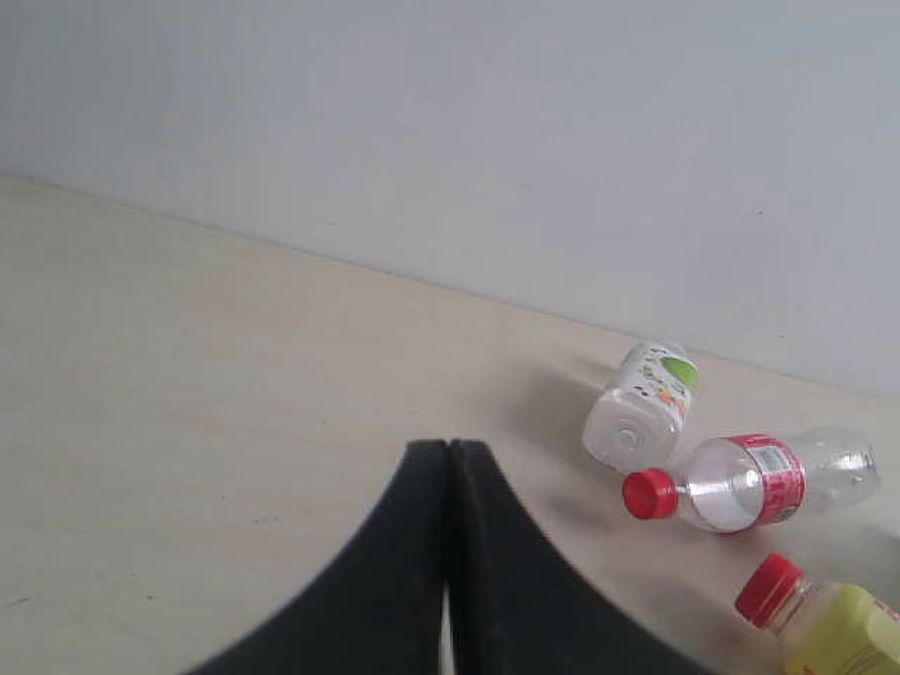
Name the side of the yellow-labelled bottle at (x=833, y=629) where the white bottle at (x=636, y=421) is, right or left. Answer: left
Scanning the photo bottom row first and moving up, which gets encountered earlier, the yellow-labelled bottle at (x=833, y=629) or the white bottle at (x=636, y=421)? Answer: the yellow-labelled bottle
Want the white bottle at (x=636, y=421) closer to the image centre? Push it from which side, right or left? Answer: right
